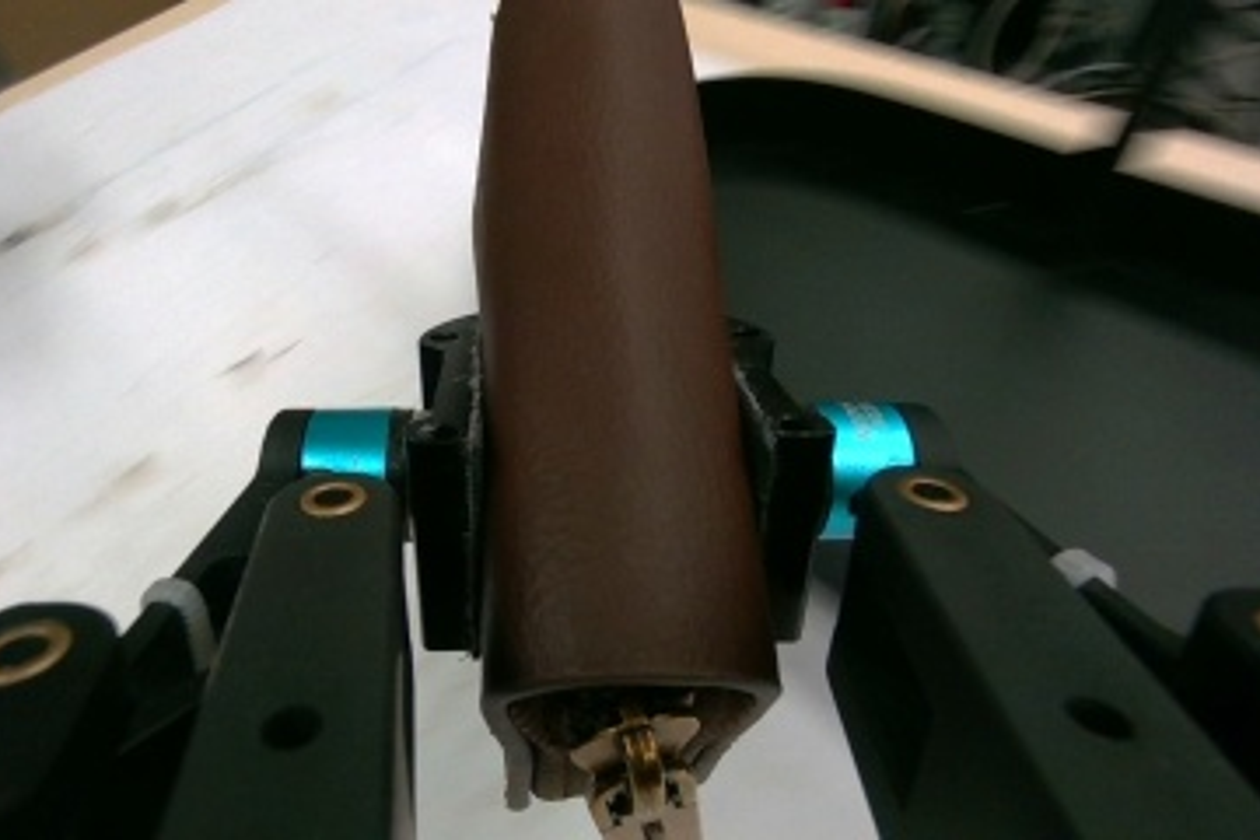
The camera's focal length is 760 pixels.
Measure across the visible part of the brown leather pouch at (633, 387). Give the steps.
Physical size ≈ 3.0 cm
Endpoints: (488, 407), (731, 374)
Size in the image = √((731 − 488)² + (407 − 374)²) = 245 px
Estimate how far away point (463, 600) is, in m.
0.089
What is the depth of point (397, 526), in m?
0.072
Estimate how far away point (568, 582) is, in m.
0.080
